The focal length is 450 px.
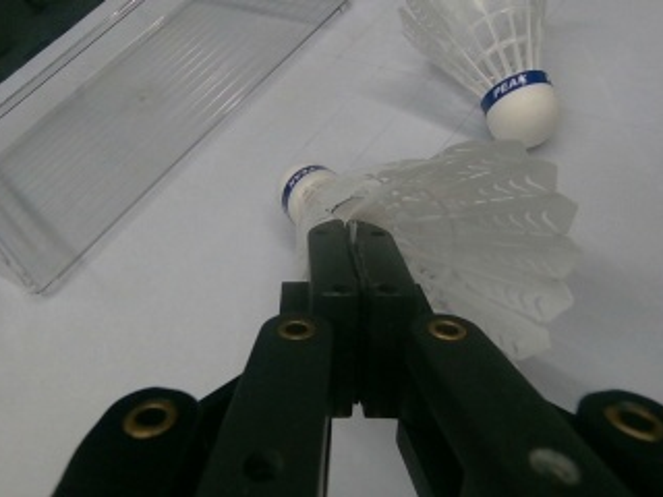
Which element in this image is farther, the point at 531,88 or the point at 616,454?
the point at 531,88

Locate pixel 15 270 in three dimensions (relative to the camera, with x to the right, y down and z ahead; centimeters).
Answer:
(-16.8, 1.2, 22.9)

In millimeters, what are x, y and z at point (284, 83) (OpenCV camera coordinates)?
(-27, -94, 255)

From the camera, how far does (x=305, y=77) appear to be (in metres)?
0.252

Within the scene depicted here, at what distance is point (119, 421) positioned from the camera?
0.056m

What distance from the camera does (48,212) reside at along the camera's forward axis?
0.816 feet

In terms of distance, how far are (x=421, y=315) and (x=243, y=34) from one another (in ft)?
0.913

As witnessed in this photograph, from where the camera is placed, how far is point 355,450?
137mm

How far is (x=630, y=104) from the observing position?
0.593 ft

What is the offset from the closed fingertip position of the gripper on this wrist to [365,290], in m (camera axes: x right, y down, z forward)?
(0.003, -0.001, -0.028)

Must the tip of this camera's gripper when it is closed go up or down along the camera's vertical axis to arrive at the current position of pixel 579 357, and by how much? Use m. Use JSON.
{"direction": "down", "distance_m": 0.023}

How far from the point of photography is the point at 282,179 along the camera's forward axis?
20.1cm

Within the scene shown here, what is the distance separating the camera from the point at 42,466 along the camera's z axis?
163 millimetres

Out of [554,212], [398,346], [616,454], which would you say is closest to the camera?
[616,454]

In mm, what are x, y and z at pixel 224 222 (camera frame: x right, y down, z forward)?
(-50, -12, 206)

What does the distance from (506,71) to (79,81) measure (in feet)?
1.007

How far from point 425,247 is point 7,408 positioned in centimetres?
18.5

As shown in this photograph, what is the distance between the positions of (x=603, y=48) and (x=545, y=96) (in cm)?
6.6

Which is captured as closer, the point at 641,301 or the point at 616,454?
the point at 616,454

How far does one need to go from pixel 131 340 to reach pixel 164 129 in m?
0.135

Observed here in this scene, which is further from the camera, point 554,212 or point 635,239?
point 635,239

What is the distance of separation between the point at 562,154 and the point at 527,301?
0.276 feet

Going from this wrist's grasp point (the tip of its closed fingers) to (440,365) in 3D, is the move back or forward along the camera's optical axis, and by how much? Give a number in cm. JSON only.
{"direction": "back", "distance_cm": 4.7}

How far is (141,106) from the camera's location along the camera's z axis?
28.3 centimetres

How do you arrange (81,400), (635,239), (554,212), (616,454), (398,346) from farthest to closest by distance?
(81,400), (635,239), (554,212), (398,346), (616,454)

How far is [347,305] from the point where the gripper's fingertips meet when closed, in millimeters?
30

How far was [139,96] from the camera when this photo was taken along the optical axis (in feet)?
0.955
